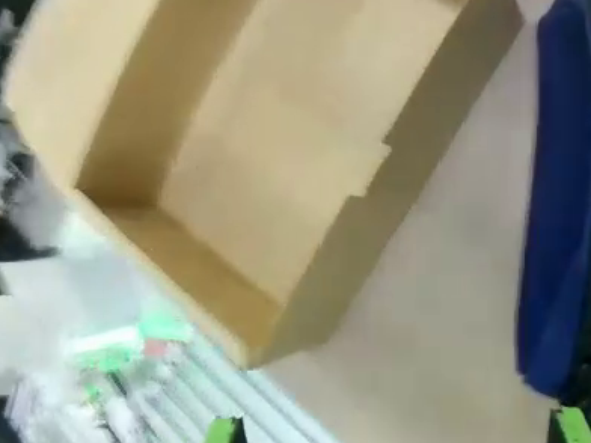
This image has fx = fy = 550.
### how far between pixel (457, 54) and pixel (468, 288)
I need it in cm.
13.3

### In this photo, does pixel (457, 54) lie less than 11 cm from the point the shot was taken from? (Y/N)
N.

### i need the depth for pixel (572, 353)
I need it in cm.
19.9

